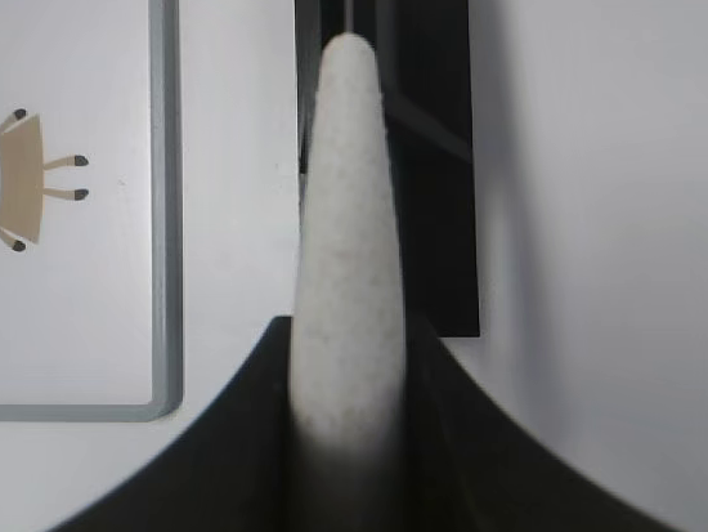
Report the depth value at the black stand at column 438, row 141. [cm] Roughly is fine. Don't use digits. Twenty-two centimetres.
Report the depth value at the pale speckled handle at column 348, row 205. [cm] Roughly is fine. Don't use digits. Ten centimetres.
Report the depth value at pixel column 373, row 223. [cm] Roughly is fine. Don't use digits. Ten centimetres.
